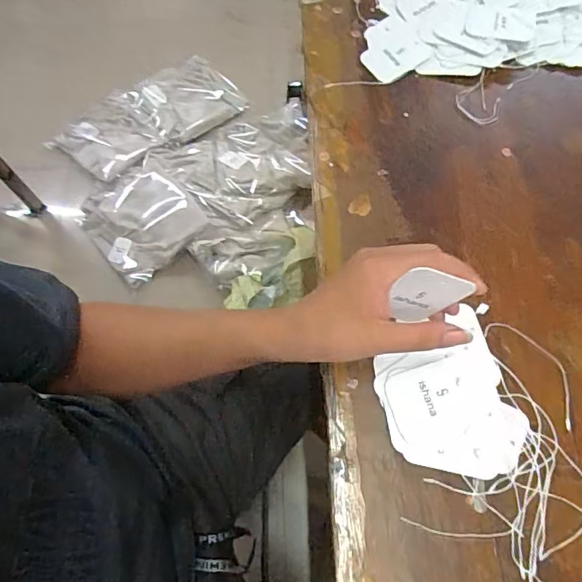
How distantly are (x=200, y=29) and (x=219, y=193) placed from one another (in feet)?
2.525

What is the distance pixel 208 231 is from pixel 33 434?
0.923 meters

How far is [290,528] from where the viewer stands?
1008mm

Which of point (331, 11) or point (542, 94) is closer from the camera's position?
point (542, 94)

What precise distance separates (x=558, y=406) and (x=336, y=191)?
0.267 metres

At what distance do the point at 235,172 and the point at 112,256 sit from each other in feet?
1.258

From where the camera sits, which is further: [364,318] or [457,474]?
[457,474]

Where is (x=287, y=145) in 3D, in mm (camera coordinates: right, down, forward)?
(-10, -379, 1253)

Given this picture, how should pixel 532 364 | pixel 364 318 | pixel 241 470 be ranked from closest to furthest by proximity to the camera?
pixel 364 318 < pixel 532 364 < pixel 241 470

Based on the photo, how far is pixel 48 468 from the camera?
318 millimetres

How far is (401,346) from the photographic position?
32.3cm

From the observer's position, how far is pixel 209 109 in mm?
1410

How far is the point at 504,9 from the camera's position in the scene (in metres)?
0.522

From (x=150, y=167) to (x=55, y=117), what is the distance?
2.718ft

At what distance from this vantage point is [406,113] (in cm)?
50.2

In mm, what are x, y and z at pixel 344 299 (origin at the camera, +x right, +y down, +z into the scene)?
(36, 6, 325)

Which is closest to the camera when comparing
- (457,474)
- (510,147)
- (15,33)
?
(457,474)

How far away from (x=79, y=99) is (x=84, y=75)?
91 mm

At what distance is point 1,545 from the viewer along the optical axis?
268 mm

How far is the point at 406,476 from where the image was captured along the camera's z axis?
14.31 inches

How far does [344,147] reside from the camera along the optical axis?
0.491 metres

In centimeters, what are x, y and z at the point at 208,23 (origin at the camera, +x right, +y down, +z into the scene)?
(-28.1, -91.1, 163.5)

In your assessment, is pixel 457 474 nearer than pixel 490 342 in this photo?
Yes
